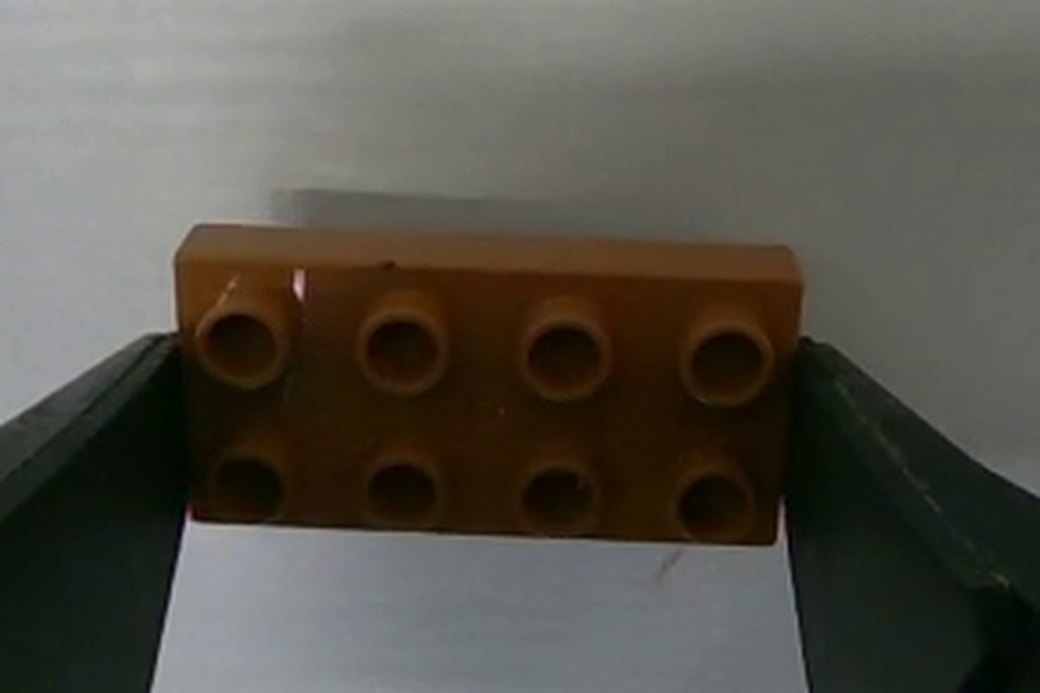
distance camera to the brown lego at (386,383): 13.3 centimetres.
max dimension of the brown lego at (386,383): 5.9 centimetres.
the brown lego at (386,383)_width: 3.0 centimetres.
